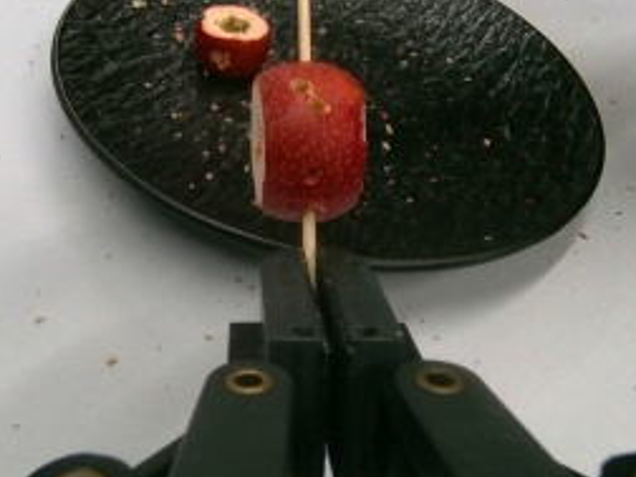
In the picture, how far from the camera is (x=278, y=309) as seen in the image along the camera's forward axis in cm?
8.5

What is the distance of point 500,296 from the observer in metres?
0.18

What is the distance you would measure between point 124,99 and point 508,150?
141mm

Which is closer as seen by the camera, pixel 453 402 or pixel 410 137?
pixel 453 402

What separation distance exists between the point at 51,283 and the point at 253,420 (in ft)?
0.37

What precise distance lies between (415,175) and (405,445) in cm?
14.1

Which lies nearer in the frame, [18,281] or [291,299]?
[291,299]

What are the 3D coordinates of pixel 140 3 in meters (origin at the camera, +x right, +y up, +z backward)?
(-0.074, 0.097, -0.223)

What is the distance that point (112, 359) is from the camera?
0.14 m

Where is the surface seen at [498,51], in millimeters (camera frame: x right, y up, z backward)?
(79, 82, -256)

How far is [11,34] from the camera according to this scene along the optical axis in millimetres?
223

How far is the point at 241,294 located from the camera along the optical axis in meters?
0.16

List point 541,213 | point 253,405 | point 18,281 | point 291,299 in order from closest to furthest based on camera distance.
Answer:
point 253,405, point 291,299, point 18,281, point 541,213

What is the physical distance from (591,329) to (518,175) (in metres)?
0.06

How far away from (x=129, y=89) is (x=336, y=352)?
0.481 feet

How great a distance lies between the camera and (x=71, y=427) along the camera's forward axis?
12.6cm

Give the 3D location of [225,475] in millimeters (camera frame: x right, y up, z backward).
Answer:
(-9, -24, -54)

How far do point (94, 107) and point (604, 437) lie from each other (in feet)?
0.59

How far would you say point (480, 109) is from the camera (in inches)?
9.18

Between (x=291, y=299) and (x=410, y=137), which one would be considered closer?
(x=291, y=299)

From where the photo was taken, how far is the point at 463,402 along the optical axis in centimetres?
6.8

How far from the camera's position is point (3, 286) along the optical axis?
14.7 cm

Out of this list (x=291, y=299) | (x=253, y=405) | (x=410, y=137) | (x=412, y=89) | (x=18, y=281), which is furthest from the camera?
(x=412, y=89)
